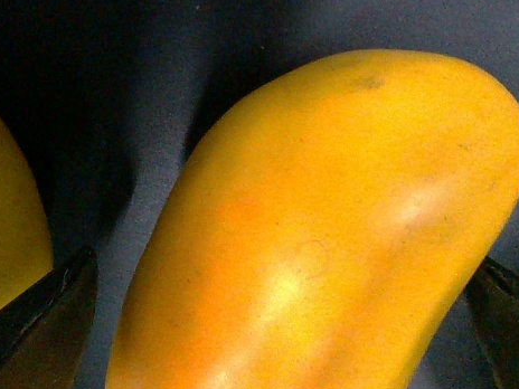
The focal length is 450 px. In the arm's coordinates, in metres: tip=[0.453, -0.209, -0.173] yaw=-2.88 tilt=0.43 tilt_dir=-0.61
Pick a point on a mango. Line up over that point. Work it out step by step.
Mango: pixel (332, 250)
Spot straight below the gripper: (277, 266)
Error right in the picture ≈ 0.014 m
Error up in the picture ≈ 0.016 m
Picture right, in the arm's axes = (cos(yaw), sin(yaw)) = (cos(-2.88), sin(-2.88)) = (-0.966, -0.259)
Picture up, in the arm's axes = (-sin(yaw), cos(yaw)) = (0.259, -0.966)
Move = error right * picture right + error up * picture up = 0.014 * (-0.966, -0.259) + 0.016 * (0.259, -0.966) = (-0.009, -0.019) m
Target = tip + move = (0.453, -0.209) + (-0.009, -0.019) = (0.444, -0.228) m
Distance to move = sqrt((-0.009)^2 + (-0.019)^2) = 0.021 m
Already lined up (within 0.02 m)? 0.021 >= 0.02, so no
